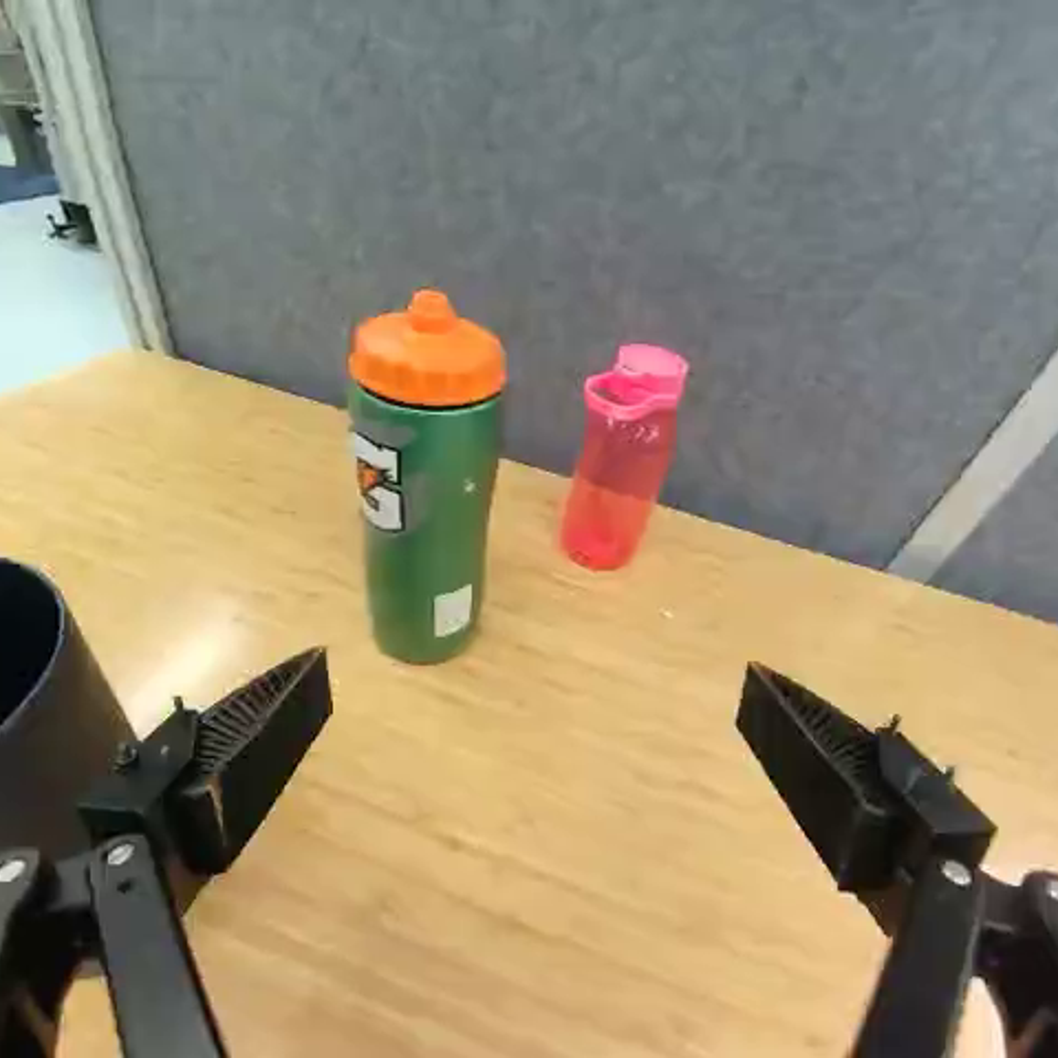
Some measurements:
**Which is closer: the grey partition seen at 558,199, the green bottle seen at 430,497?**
The green bottle, I think.

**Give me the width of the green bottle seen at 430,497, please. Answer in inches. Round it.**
I'd say 3 inches.

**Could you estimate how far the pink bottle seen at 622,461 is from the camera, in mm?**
About 370 millimetres.

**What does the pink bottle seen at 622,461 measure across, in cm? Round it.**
6 centimetres or so.

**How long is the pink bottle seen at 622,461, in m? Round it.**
It's about 0.18 metres long.

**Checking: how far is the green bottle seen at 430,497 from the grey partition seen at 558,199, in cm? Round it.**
That's roughly 31 centimetres.

